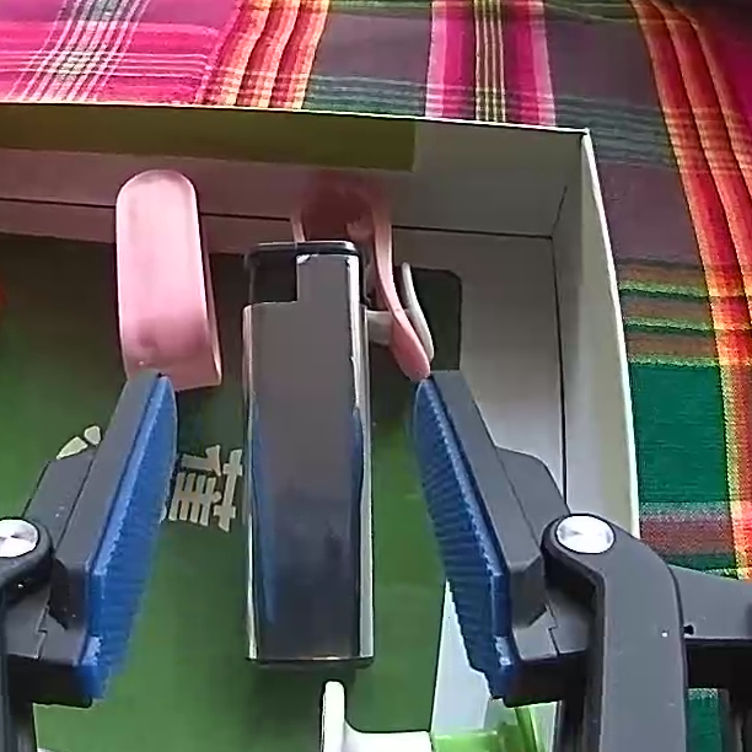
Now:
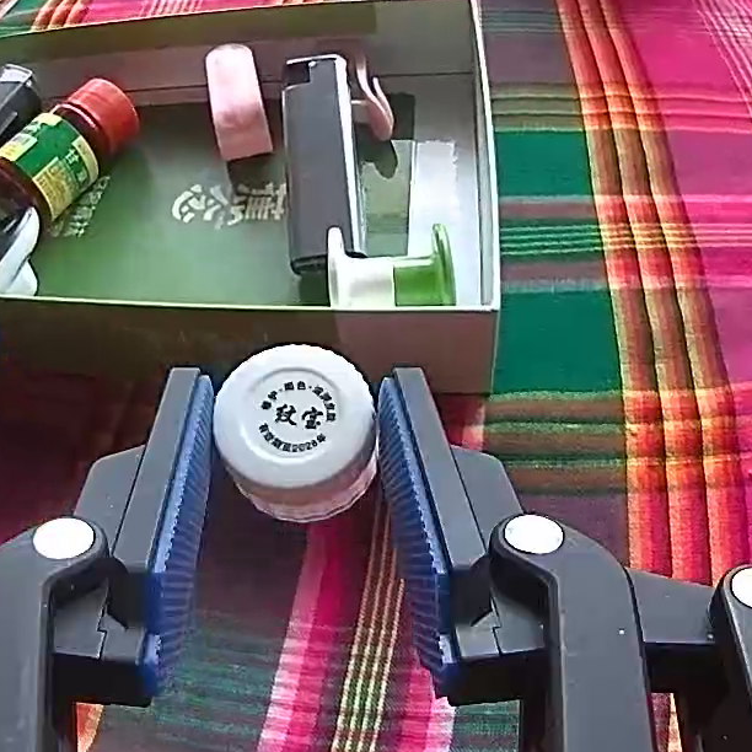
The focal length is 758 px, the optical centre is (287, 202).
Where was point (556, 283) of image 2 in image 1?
hidden
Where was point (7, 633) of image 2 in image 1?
on the gripper
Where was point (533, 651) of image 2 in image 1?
on the gripper
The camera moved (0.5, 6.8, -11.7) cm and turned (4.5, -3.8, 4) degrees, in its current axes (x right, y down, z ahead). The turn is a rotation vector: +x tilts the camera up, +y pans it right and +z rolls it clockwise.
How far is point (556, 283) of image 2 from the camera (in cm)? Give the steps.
Match in image 1: hidden, so can't triangulate
Depth by eye ≈ 20.9 cm
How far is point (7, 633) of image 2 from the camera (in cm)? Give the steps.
Match in image 1: it moves with the camera, so can't triangulate
Depth by eye ≈ 6.2 cm
